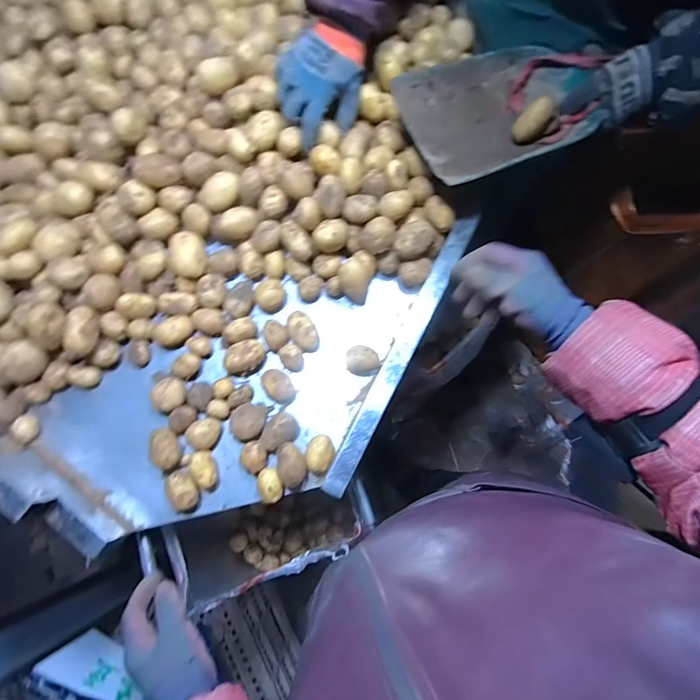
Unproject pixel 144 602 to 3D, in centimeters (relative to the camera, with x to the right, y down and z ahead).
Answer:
(-21.2, 26.1, 40.5)

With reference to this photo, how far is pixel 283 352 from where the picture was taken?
0.501m

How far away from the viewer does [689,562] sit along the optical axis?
0.164m

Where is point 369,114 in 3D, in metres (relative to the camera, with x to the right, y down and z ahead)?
(0.027, -0.336, 0.563)

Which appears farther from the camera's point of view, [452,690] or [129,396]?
[129,396]

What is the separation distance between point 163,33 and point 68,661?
3.200 feet

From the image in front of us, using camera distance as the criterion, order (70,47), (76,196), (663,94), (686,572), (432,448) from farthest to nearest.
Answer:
(432,448)
(70,47)
(76,196)
(663,94)
(686,572)

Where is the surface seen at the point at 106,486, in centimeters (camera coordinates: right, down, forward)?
(-30.1, 16.9, 48.6)

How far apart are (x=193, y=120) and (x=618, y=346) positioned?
0.595 metres

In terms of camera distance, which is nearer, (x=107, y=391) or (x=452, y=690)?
(x=452, y=690)

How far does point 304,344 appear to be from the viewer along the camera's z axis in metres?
0.507

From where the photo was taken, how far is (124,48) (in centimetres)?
60.8

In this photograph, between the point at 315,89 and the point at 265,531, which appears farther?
the point at 265,531

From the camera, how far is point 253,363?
1.649 feet

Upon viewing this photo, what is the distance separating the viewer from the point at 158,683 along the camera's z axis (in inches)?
13.50

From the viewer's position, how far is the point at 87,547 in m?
0.430

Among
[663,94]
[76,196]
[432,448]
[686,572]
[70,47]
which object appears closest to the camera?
[686,572]

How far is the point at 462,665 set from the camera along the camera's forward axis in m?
0.172

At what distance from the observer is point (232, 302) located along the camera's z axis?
51.8cm

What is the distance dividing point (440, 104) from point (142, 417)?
0.571 meters

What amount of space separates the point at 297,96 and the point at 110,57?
333 mm

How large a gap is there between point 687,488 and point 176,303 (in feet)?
1.827

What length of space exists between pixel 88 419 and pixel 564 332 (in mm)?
563
